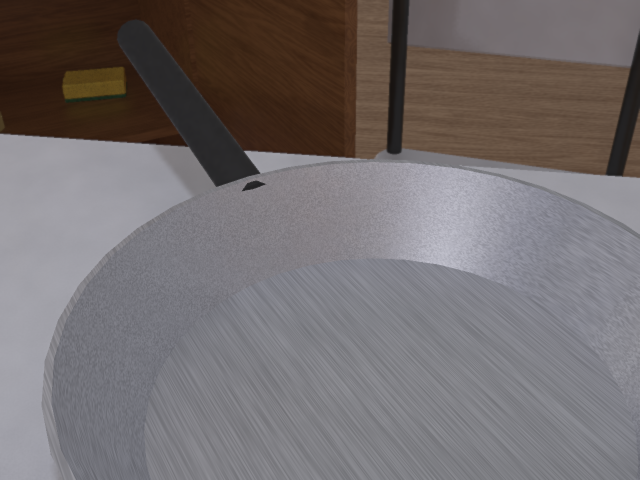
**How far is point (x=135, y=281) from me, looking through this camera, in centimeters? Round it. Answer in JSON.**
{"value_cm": 30}

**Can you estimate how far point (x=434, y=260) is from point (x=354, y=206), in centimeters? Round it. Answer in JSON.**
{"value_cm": 5}

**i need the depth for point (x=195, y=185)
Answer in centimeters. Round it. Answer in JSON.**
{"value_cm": 43}

